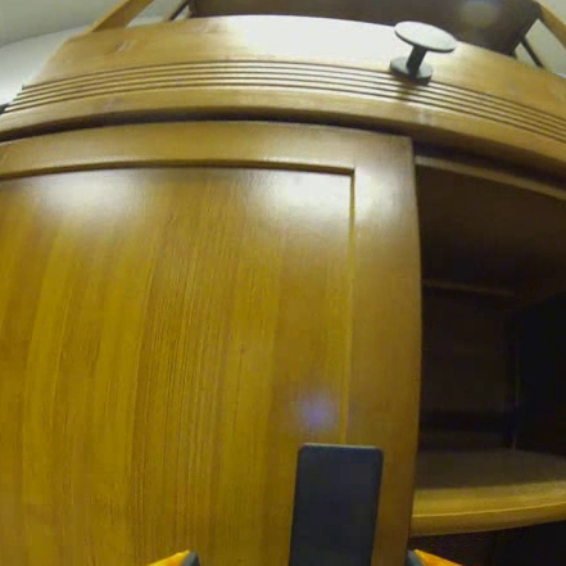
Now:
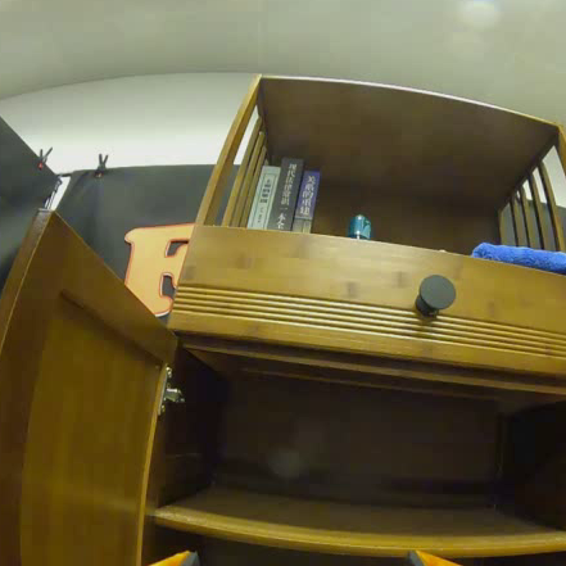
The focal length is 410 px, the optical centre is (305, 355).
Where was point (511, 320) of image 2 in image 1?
[540, 107]
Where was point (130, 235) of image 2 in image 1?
hidden
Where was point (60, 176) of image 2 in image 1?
out of view
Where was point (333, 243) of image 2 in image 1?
[263, 22]
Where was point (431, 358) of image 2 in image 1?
[425, 126]
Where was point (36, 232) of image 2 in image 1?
moved
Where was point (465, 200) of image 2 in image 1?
hidden
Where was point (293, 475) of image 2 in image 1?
hidden
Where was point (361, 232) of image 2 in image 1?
hidden
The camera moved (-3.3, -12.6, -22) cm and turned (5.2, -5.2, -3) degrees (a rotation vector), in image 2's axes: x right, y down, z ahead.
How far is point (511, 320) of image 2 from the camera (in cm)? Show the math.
In image 1: (540, 107)
Lens distortion: too large to triangulate
Depth ≈ 42.9 cm
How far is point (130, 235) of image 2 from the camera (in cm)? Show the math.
In image 1: hidden, so can't triangulate
Depth ≈ 105.0 cm
